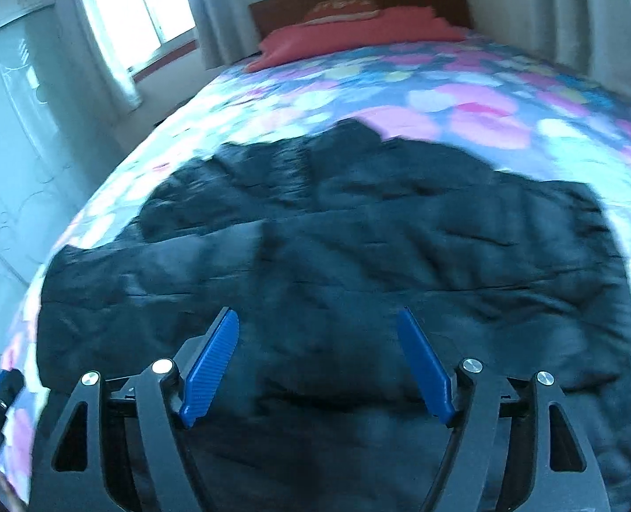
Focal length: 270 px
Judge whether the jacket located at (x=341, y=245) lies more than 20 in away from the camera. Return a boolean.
False
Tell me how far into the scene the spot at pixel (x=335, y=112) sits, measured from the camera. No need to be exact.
About 40 cm
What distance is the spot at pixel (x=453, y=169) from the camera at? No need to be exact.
About 20 cm
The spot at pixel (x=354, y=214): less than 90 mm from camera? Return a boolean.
False
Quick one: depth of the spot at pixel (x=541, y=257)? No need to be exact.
About 14 cm
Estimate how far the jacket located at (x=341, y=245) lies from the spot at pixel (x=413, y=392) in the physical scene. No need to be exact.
About 11 cm
